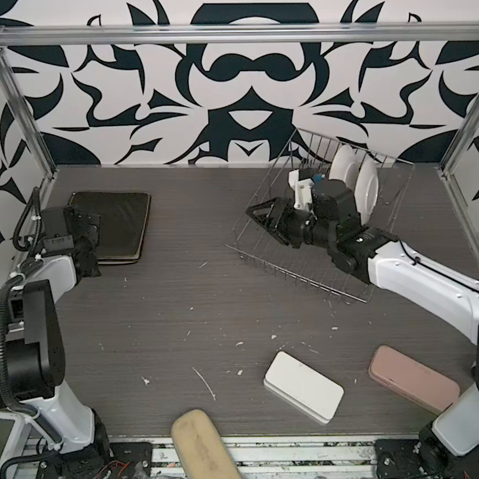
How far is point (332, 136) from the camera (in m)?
1.19
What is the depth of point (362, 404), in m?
0.83
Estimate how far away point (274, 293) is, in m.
0.97
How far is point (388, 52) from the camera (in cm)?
102.4
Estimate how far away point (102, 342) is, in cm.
90.2
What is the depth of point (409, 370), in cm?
84.6
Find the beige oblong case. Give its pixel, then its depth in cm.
(216, 477), 70.7 cm
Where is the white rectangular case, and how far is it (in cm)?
(310, 393), 79.2 cm
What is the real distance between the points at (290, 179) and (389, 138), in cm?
55.4
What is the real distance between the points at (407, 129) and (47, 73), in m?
0.98
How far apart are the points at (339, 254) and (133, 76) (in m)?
0.70
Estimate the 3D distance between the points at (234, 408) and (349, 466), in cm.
23.0
